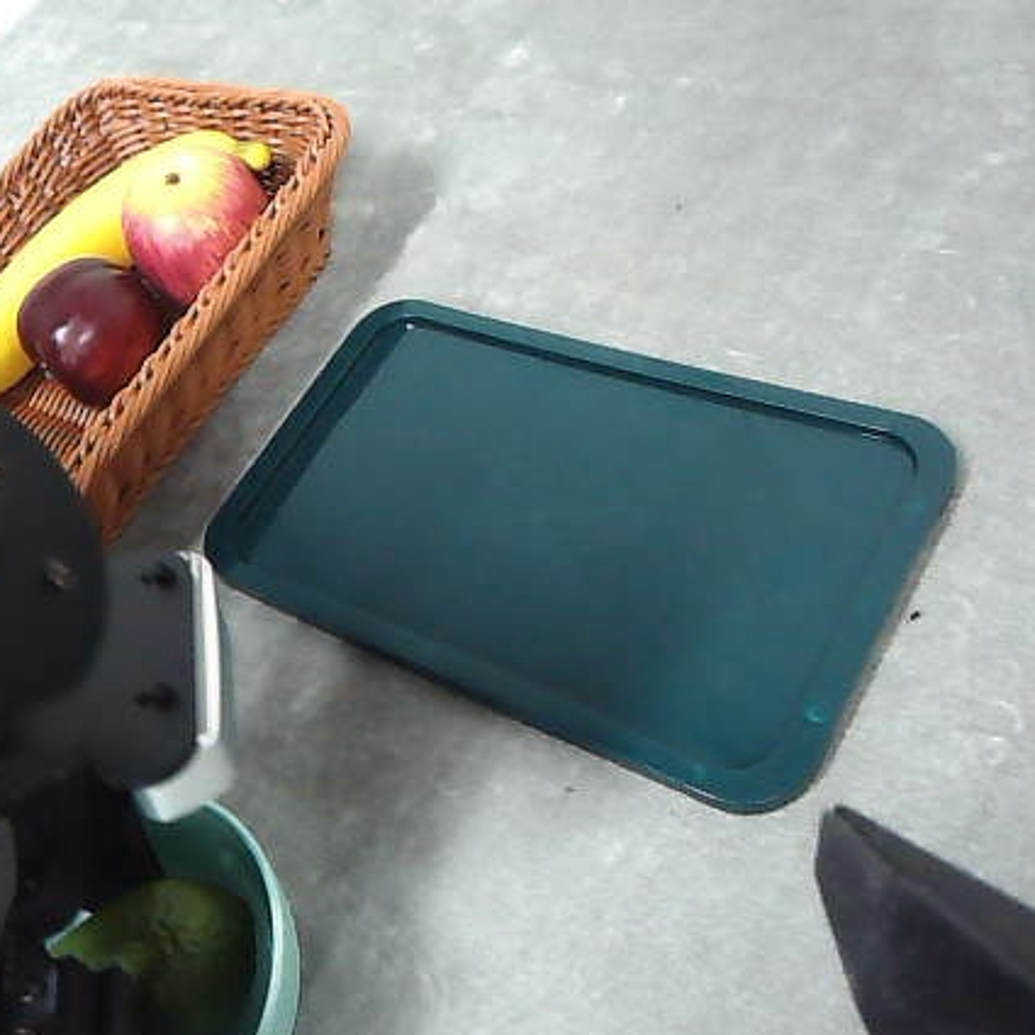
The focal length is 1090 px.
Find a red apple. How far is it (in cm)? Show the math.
Position in the image: (88, 322)
Opposite edges: (50, 371), (134, 273)
Size in the image = √((134 - 50)² + (371 - 273)²) = 129 px
Real size ≈ 5.8 cm
Distance from the camera = focal length · real size / size in the image = 1090 · 5.8 / 129 = 49.0 cm
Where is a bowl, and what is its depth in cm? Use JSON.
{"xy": [208, 846], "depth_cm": 35.2}
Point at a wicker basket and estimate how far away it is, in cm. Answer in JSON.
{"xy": [115, 449], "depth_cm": 45.1}
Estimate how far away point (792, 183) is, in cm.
48.4
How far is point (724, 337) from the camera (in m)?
0.452
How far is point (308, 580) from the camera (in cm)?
44.8
